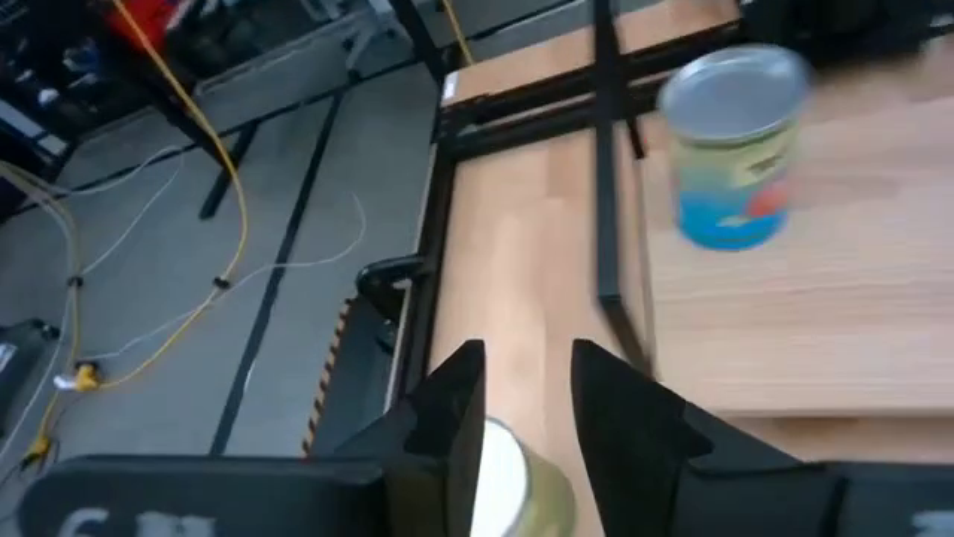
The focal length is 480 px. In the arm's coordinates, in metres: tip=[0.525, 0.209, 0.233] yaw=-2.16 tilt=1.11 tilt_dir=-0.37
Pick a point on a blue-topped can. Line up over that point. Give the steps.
Blue-topped can: pixel (734, 96)
Spot straight below the gripper: (654, 536)
Gap right in the image ≈ 0.097 m
Gap up in the image ≈ 0.173 m
Image right, in the arm's axes = (cos(yaw), sin(yaw)) = (cos(-2.16), sin(-2.16)) = (-0.556, -0.831)
Image up, in the arm's axes = (-sin(yaw), cos(yaw)) = (0.831, -0.556)
Move = gap right × image right + gap up × image up = 0.097 × (-0.556, -0.831) + 0.173 × (0.831, -0.556) = (0.090, -0.177) m
New position = tip + move = (0.525, 0.209) + (0.090, -0.177) = (0.615, 0.032) m
Length of the move = √(0.090² + (-0.177)²) = 0.199 m
Lined up to begin with (within 0.02 m)? 0.199 ≥ 0.02, so no
